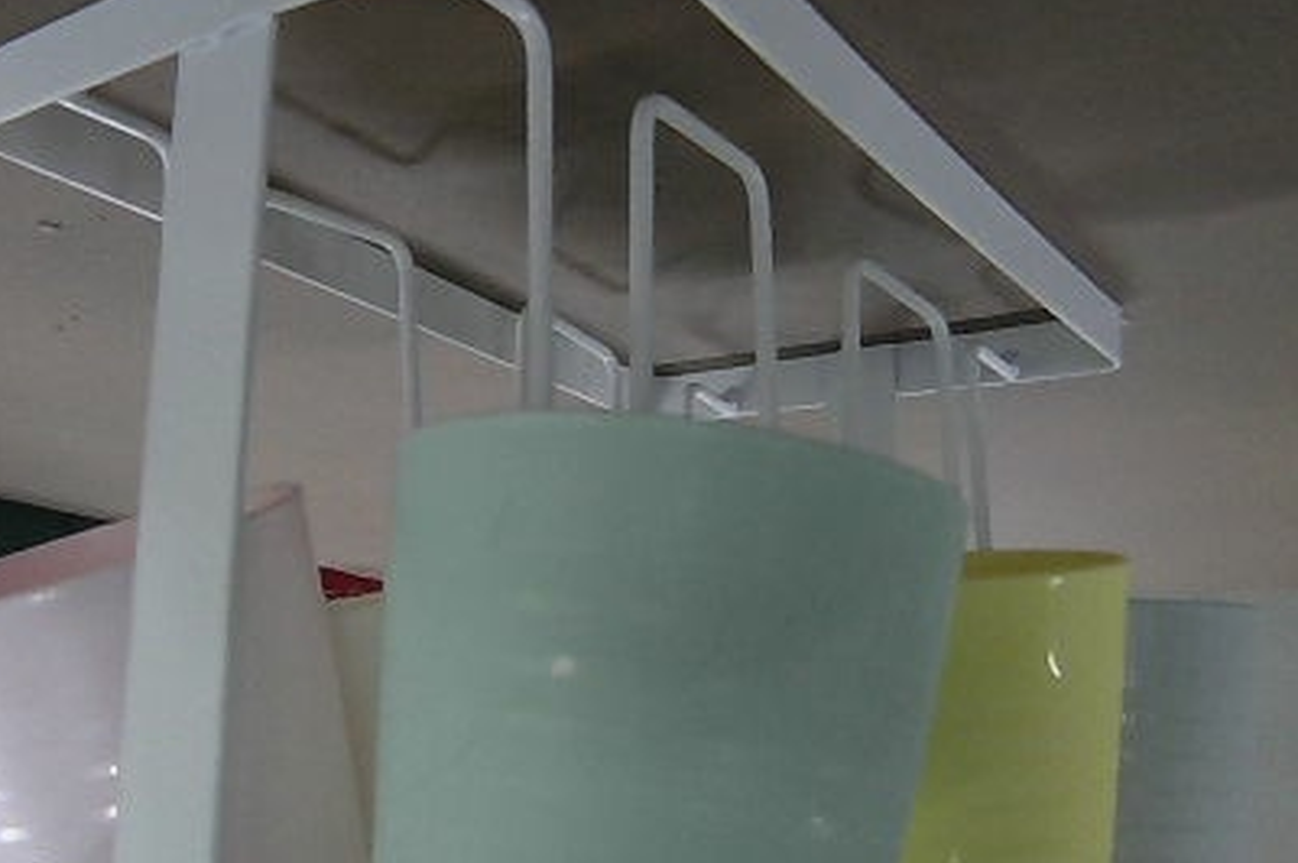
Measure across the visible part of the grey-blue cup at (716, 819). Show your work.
Real size ≈ 6.2 cm
Edge pixels: (380, 781), (899, 841)
Size in pixels = √((899 − 380)² + (841 − 781)²) = 522 px
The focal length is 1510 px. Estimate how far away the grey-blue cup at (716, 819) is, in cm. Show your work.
Depth = focal length × real size ÷ size in pixels = 1510 × 6.2 ÷ 522 = 17.9 cm
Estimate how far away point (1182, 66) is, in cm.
24.1
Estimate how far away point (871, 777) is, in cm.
17.1
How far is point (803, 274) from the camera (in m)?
0.34
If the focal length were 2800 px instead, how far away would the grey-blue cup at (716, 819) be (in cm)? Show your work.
Depth = focal length × real size ÷ size in pixels = 2800 × 6.2 ÷ 522 = 33.3 cm
